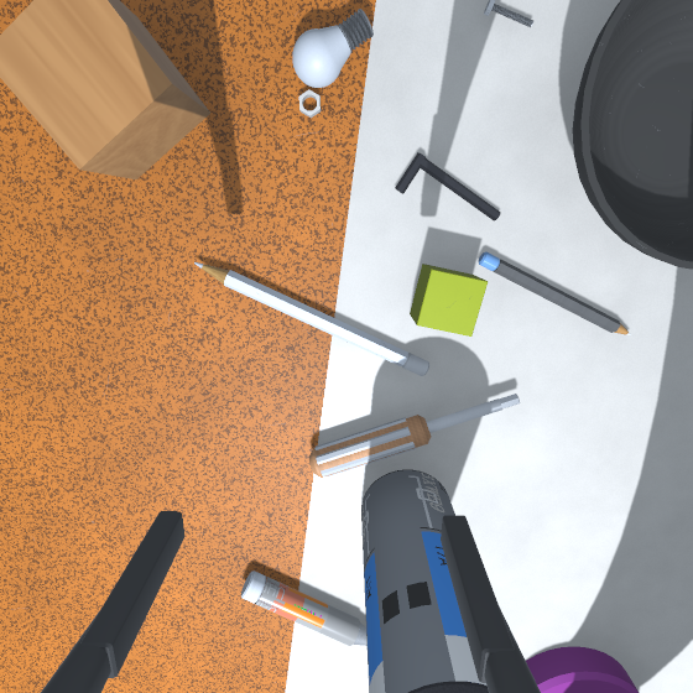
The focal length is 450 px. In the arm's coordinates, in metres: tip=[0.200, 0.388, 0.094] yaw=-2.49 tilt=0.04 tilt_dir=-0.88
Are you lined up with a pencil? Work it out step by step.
Pencil: pixel (318, 319)
Where the gripper would land: (330, 374)
Gap right in the picture ≈ -0.006 m
Gap up in the picture ≈ 0.032 m
Picture right, in the arm's axes = (cos(yaw), sin(yaw)) = (cos(-2.49), sin(-2.49)) = (-0.795, -0.606)
Picture up, in the arm's axes = (-sin(yaw), cos(yaw)) = (0.606, -0.795)
Move = gap right × picture right + gap up × picture up = -0.006 × (-0.795, -0.606) + 0.032 × (0.606, -0.795) = (0.024, -0.022) m
Goal = tip + move = (0.200, 0.388) + (0.024, -0.022) = (0.224, 0.366) m
Length of the move = √(0.024² + (-0.022)²) = 0.033 m
Lined up (within 0.02 m)? 0.033 ≥ 0.02, so no
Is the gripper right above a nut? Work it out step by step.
Nut: pixel (309, 95)
Where the gripper would land: (330, 374)
Gap right in the picture ≈ -0.010 m
Gap up in the picture ≈ 0.137 m
Picture right, in the arm's axes = (cos(yaw), sin(yaw)) = (cos(-2.49), sin(-2.49)) = (-0.795, -0.606)
Picture up, in the arm's axes = (-sin(yaw), cos(yaw)) = (0.606, -0.795)
Move = gap right × picture right + gap up × picture up = -0.010 × (-0.795, -0.606) + 0.137 × (0.606, -0.795) = (0.091, -0.103) m
Goal = tip + move = (0.200, 0.388) + (0.091, -0.103) = (0.291, 0.285) m
Length of the move = √(0.091² + (-0.103)²) = 0.137 m
Lined up (within 0.02 m)? 0.137 ≥ 0.02, so no
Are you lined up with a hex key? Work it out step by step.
Hex key: pixel (447, 182)
Where the gripper would land: (330, 374)
Gap right in the picture ≈ 0.056 m
Gap up in the picture ≈ 0.100 m
Picture right, in the arm's axes = (cos(yaw), sin(yaw)) = (cos(-2.49), sin(-2.49)) = (-0.795, -0.606)
Picture up, in the arm's axes = (-sin(yaw), cos(yaw)) = (0.606, -0.795)
Move = gap right × picture right + gap up × picture up = 0.056 × (-0.795, -0.606) + 0.100 × (0.606, -0.795) = (0.016, -0.113) m
Goal = tip + move = (0.200, 0.388) + (0.016, -0.113) = (0.216, 0.275) m
Length of the move = √(0.016² + (-0.113)²) = 0.114 m
Lined up (within 0.02 m)? 0.114 ≥ 0.02, so no
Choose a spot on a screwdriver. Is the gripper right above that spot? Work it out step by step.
Screwdriver: pixel (392, 438)
Where the gripper would land: (330, 374)
Gap right in the picture ≈ 0.035 m
Gap up in the picture ≈ -0.030 m
Picture right, in the arm's axes = (cos(yaw), sin(yaw)) = (cos(-2.49), sin(-2.49)) = (-0.795, -0.606)
Picture up, in the arm's axes = (-sin(yaw), cos(yaw)) = (0.606, -0.795)
Move = gap right × picture right + gap up × picture up = 0.035 × (-0.795, -0.606) + (-0.030) × (0.606, -0.795) = (-0.046, 0.003) m
Goal = tip + move = (0.200, 0.388) + (-0.046, 0.003) = (0.154, 0.391) m
Length of the move = √((-0.046)² + 0.003²) = 0.046 m
Lined up (within 0.02 m)? 0.046 ≥ 0.02, so no
